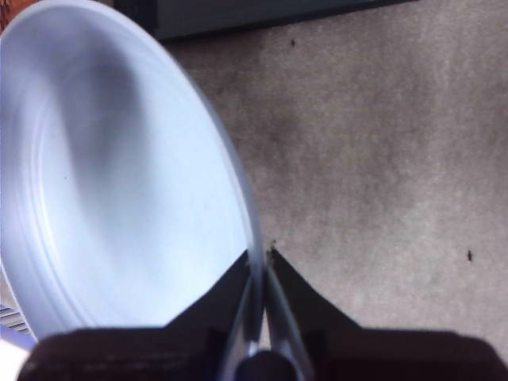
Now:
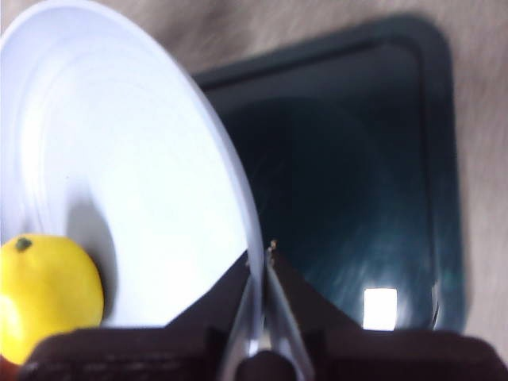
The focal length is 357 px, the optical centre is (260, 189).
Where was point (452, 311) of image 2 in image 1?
out of view
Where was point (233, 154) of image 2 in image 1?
moved
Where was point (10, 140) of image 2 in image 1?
out of view
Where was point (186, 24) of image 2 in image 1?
out of view
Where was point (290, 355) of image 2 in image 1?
on the gripper
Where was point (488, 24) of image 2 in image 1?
out of view
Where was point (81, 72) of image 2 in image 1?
out of view
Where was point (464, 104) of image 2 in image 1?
out of view
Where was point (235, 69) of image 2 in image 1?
out of view
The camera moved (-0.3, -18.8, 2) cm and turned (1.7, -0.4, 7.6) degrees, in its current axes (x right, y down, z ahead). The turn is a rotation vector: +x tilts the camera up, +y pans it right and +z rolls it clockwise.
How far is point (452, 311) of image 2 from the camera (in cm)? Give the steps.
In image 1: out of view, so can't triangulate
Depth by eye ~ 16.8 cm
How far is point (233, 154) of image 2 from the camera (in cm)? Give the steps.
In image 1: it moved, so can't triangulate
Depth by eye ~ 12.0 cm
